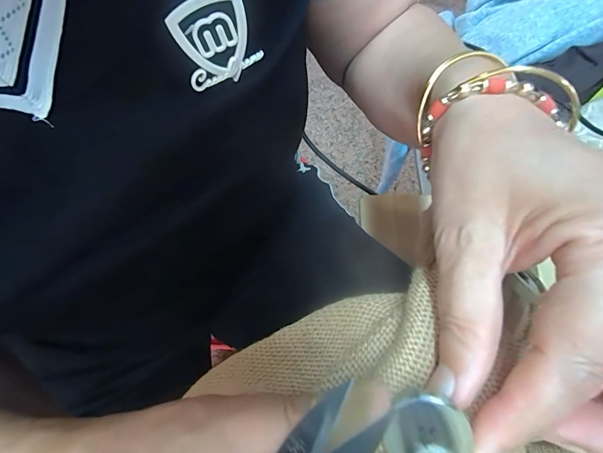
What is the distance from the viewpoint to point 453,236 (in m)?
0.117

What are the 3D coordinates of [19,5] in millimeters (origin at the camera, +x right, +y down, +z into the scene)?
(-92, -72, 121)

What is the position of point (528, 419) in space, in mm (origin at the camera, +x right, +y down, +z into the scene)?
(62, 52, 91)

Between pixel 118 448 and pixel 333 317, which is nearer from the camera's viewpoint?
pixel 118 448

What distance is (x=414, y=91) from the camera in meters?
0.206

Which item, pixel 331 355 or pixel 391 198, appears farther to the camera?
pixel 391 198

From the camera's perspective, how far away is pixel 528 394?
0.302 feet

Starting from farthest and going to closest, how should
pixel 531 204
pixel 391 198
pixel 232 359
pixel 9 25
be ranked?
pixel 391 198 > pixel 232 359 > pixel 9 25 > pixel 531 204

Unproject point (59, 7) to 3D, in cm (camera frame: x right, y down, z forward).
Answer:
(-8.5, -7.7, 13.0)

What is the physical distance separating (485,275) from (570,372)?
1.31 inches

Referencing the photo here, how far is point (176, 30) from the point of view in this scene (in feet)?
0.506

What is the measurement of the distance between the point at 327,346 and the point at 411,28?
0.227m

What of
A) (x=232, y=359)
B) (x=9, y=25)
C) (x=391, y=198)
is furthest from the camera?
(x=391, y=198)

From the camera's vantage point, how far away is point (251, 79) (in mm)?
180

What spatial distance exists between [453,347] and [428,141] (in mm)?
96

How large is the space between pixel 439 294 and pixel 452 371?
0.082ft

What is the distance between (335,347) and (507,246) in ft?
0.259

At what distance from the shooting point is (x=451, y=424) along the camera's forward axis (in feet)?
0.338

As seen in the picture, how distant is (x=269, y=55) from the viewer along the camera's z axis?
0.178 meters

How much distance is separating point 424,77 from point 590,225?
0.443 ft

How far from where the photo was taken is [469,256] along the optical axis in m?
0.112

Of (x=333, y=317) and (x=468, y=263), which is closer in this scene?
(x=468, y=263)

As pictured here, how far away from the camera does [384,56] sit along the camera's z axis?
250mm
